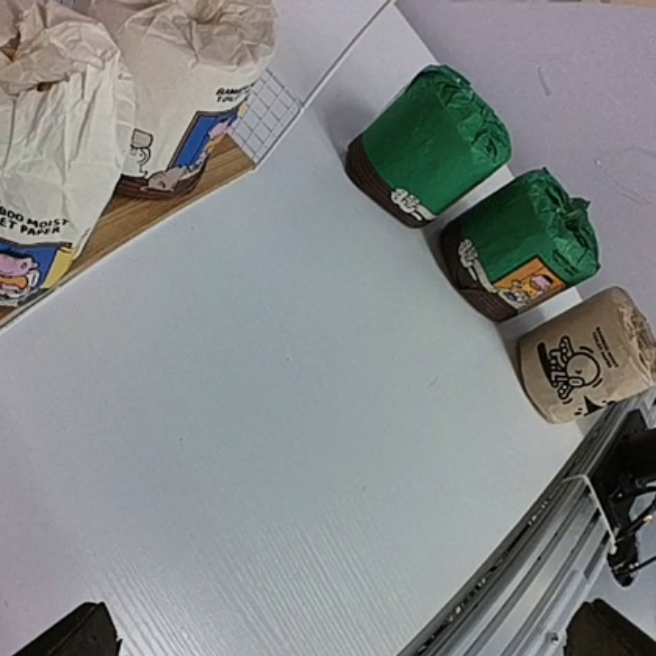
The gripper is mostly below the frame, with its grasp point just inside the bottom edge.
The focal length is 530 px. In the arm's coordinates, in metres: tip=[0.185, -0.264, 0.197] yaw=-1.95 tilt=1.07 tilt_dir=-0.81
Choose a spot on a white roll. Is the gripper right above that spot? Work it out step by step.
White roll: pixel (2, 105)
Going straight down, the gripper lands at: (106, 614)
Offset right in the image ≈ -0.108 m
Offset up in the image ≈ 0.152 m
Image right, in the arm's axes = (cos(yaw), sin(yaw)) = (cos(-1.95), sin(-1.95)) = (-0.370, -0.929)
Image up, in the arm's axes = (-sin(yaw), cos(yaw)) = (0.929, -0.370)
Move = offset right * image right + offset up * image up = -0.108 * (-0.370, -0.929) + 0.152 * (0.929, -0.370) = (0.181, 0.044) m
Target = tip + move = (0.185, -0.264) + (0.181, 0.044) = (0.366, -0.220) m
Length of the move = sqrt(0.181^2 + 0.044^2) = 0.186 m
Lined up (within 0.02 m)? 0.186 >= 0.02, so no
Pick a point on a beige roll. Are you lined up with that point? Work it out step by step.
Beige roll: pixel (594, 356)
Going straight down, the gripper lands at: (106, 614)
Offset right in the image ≈ 0.360 m
Offset up in the image ≈ 0.224 m
Image right, in the arm's axes = (cos(yaw), sin(yaw)) = (cos(-1.95), sin(-1.95)) = (-0.370, -0.929)
Image up, in the arm's axes = (-sin(yaw), cos(yaw)) = (0.929, -0.370)
Move = offset right * image right + offset up * image up = 0.360 * (-0.370, -0.929) + 0.224 * (0.929, -0.370) = (0.075, -0.417) m
Target = tip + move = (0.185, -0.264) + (0.075, -0.417) = (0.260, -0.681) m
Length of the move = sqrt(0.075^2 + (-0.417)^2) = 0.424 m
Lined up (within 0.02 m)? 0.424 >= 0.02, so no
